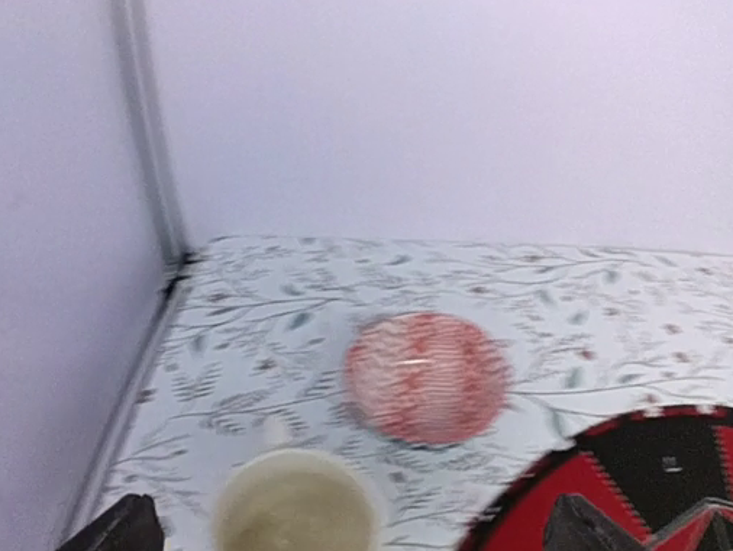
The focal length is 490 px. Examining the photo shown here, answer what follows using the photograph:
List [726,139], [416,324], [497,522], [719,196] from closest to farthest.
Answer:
1. [497,522]
2. [416,324]
3. [726,139]
4. [719,196]

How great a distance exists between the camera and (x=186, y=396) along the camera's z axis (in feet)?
1.244

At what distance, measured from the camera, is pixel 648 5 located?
37.9 cm

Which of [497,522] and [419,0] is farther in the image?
[419,0]

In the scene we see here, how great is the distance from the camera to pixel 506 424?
36.1 cm

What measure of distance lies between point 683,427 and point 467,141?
34.1cm

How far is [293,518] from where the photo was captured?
0.278 m

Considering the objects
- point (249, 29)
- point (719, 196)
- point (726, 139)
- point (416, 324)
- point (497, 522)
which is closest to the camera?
point (497, 522)

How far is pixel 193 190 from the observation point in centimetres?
52.6

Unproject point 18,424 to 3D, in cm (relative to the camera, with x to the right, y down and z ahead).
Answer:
(-25.4, 10.9, 28.8)

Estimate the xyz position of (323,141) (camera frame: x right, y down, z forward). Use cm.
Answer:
(-4.3, -13.7, 49.0)

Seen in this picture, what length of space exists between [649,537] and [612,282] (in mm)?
293

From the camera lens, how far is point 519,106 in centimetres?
45.8

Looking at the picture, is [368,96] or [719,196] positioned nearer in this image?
[368,96]

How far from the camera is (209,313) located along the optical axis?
457mm

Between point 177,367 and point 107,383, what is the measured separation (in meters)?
0.085

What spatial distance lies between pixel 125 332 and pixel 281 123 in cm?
26.4

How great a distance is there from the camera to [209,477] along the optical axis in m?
0.322

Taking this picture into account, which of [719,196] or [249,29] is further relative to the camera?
[719,196]

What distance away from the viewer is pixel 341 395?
38.6cm

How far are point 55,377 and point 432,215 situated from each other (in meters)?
0.408

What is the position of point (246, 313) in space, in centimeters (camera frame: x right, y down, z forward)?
(-11.3, 3.6, 45.8)

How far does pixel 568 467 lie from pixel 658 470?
7.7 cm
